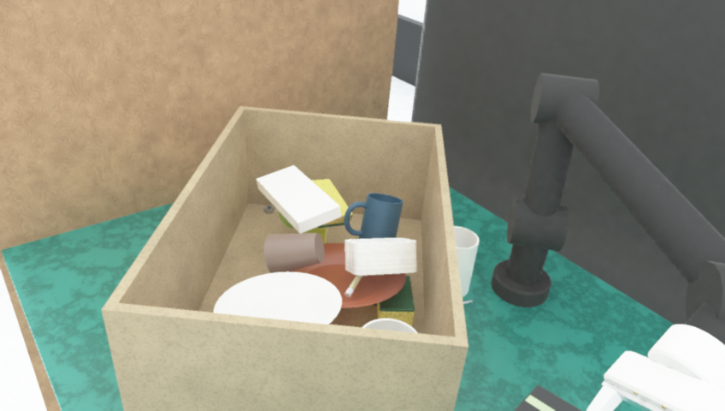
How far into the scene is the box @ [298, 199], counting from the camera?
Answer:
About 95.6 centimeters.
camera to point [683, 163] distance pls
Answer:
About 103.0 centimeters.
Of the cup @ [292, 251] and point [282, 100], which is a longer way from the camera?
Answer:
Point [282, 100].
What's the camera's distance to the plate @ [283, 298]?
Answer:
About 85.4 centimeters.
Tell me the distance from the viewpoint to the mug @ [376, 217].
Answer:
About 99.8 centimeters.
